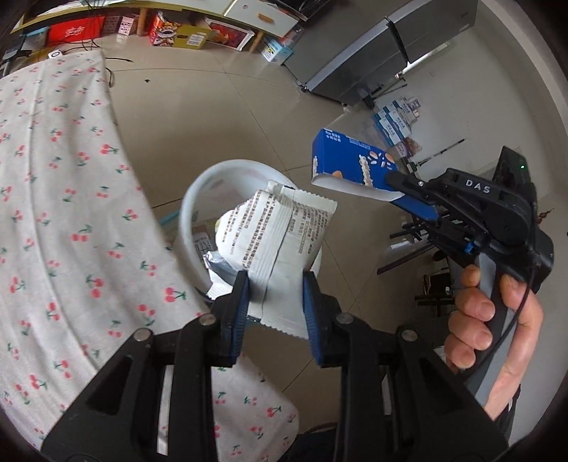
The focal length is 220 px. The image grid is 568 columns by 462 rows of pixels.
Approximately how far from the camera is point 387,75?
139.7 centimetres

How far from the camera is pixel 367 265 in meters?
0.948

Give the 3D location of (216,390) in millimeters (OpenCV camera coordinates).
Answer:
(-49, 140, 138)

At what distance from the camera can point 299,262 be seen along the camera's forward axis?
0.121 metres

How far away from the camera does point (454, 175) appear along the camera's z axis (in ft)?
0.385

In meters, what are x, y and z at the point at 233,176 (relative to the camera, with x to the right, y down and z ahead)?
(-0.054, -0.060, 0.275)

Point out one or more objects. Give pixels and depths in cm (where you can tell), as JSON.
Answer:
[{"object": "white bin", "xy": [192, 210], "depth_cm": 20.3}, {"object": "table", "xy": [64, 220]}, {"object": "white snack wrapper", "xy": [275, 242], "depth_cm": 12.3}]

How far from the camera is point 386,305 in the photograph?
947 mm

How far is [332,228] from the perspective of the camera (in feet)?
2.868

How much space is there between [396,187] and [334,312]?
5.72 inches

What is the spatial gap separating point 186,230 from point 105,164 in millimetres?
103

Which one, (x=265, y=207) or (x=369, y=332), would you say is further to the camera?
(x=265, y=207)

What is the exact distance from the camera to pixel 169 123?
1.853 feet

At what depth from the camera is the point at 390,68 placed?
1268 mm

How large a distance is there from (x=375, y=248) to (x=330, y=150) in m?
1.020

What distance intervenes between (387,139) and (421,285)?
74.58 inches

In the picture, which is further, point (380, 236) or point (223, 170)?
point (380, 236)

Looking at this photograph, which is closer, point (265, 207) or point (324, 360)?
point (324, 360)
